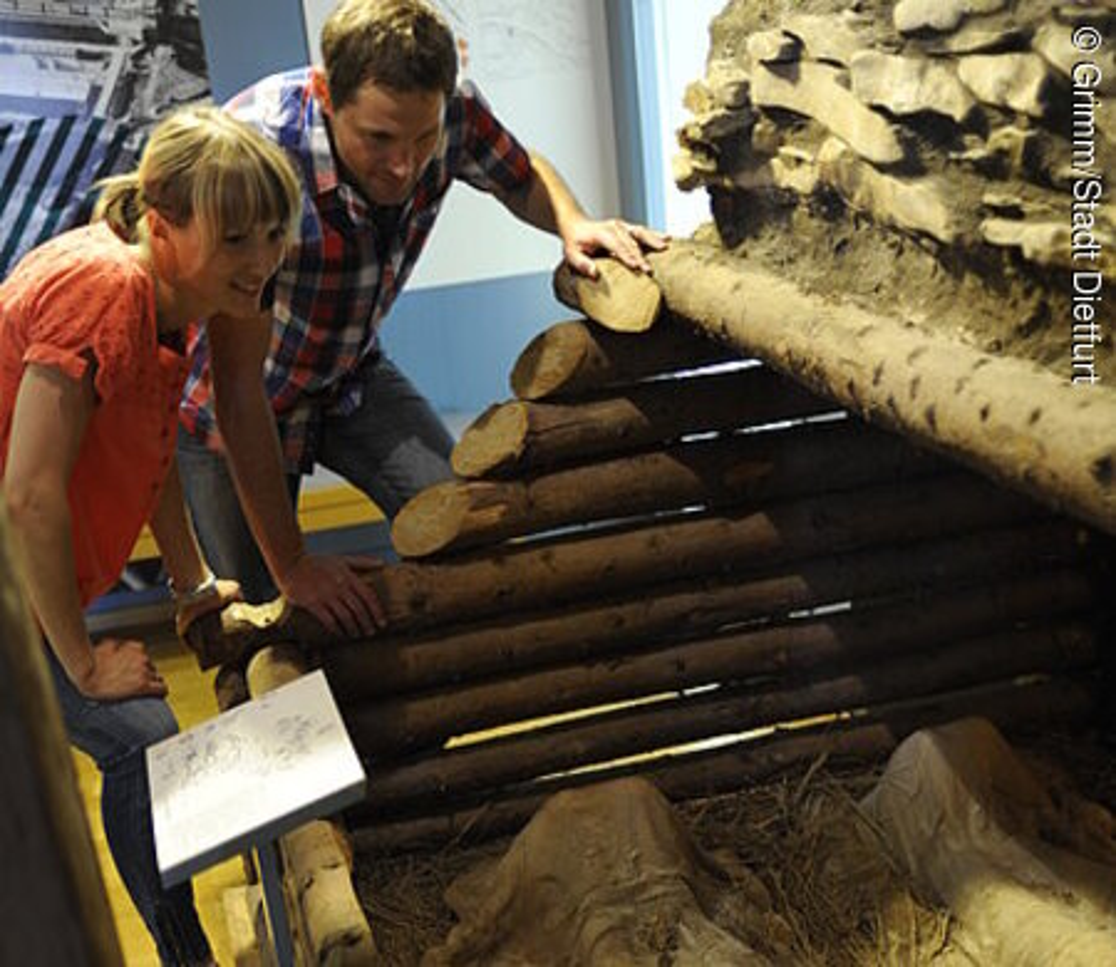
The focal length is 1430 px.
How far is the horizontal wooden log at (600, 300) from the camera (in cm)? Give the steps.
Edge pixels: (553, 273), (660, 314)
True span ≈ 29.3 cm
Span in pixels = √((660 - 553)² + (314 - 273)²) = 115 px
Distance from the camera = focal length × true span / span in pixels = 1430 × 29.3 / 115 = 364.3 cm
